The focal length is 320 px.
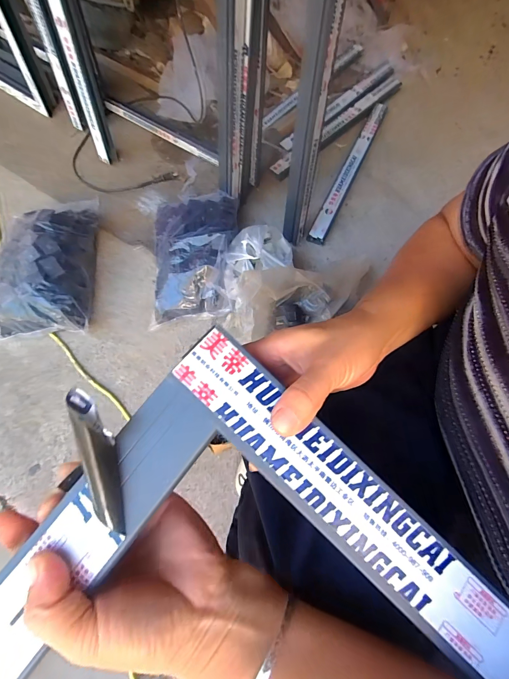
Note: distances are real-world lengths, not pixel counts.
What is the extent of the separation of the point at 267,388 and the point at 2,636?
197 mm

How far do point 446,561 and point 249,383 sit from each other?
171mm

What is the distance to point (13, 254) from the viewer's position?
808 mm

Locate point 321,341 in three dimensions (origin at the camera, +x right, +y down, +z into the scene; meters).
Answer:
(0.051, -0.001, 0.238)

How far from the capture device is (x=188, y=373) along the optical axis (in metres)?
0.23

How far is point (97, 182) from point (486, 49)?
171.7 cm

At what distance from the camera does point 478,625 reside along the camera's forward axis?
0.21 meters

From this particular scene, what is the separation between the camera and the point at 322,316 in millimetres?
720

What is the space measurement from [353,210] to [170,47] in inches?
42.20

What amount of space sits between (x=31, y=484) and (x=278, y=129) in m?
1.15

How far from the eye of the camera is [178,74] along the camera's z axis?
1.09 m

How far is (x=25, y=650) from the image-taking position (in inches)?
8.39

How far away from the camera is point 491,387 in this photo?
0.21m

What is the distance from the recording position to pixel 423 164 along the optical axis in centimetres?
94.4

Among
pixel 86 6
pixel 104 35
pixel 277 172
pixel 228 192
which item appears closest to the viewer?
pixel 228 192

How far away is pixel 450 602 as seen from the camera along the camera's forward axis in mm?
216

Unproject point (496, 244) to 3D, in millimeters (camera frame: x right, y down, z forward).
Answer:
(167, -66, 201)

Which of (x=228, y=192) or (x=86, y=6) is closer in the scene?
(x=228, y=192)

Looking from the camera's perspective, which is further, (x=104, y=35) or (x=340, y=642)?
(x=104, y=35)

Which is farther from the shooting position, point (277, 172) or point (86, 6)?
point (86, 6)

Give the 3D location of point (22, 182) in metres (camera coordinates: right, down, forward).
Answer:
(-0.747, -0.520, 1.067)

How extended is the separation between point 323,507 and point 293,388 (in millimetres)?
77

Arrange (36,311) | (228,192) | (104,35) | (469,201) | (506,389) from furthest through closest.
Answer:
(104,35) → (228,192) → (36,311) → (469,201) → (506,389)
